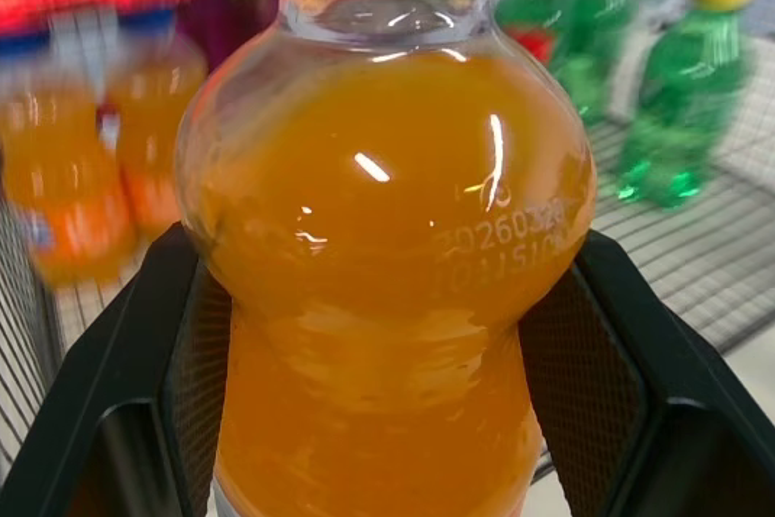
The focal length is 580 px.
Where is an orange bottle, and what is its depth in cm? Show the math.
Location: (61, 183)
Edge pixels: (2, 175), (102, 146)
Size in the image = √((102 − 2)² + (175 − 146)²) = 104 px
Physical size ≈ 5.9 cm
Depth = focal length × physical size / size in the image = 580 × 5.9 / 104 = 32.9 cm
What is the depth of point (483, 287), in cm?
6.6
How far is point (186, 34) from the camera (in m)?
0.329
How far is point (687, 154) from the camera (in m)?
0.374
